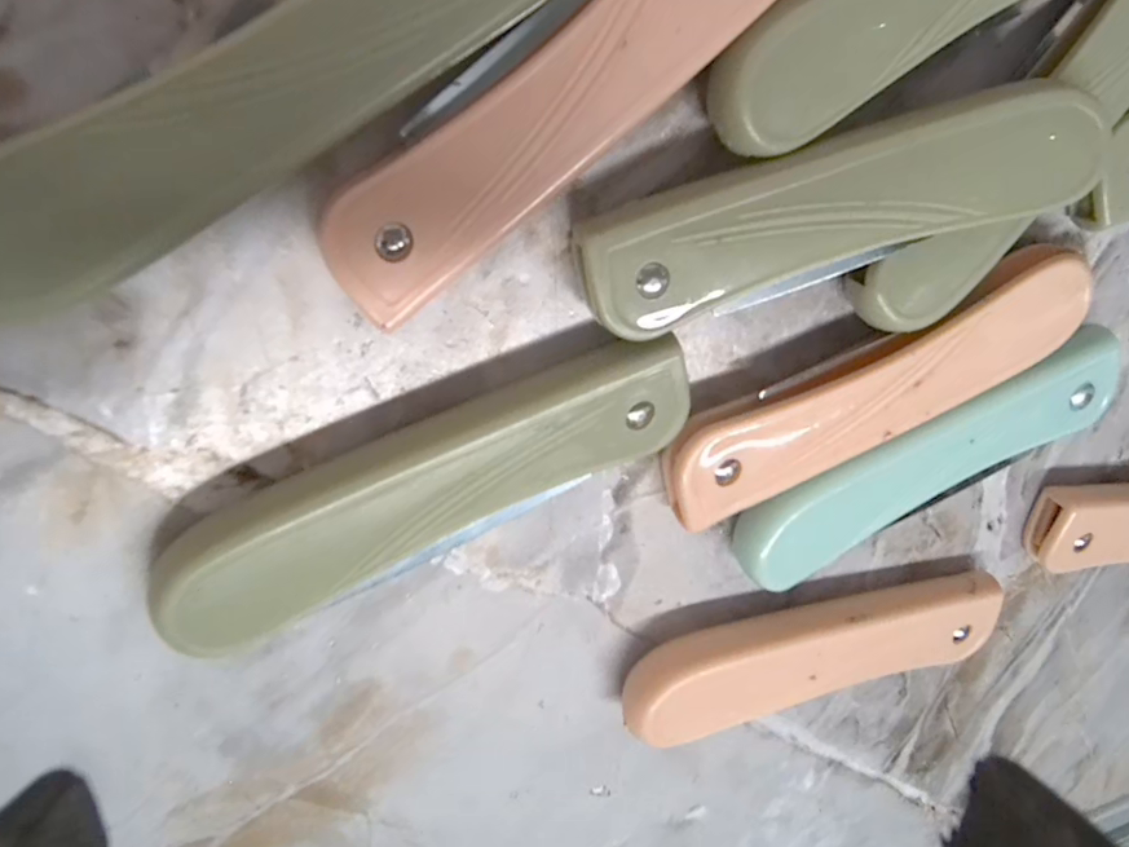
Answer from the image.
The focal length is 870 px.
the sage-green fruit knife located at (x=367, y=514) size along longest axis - 0.096 m
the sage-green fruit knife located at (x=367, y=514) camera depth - 0.145 m
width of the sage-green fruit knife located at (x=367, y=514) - 0.021 m
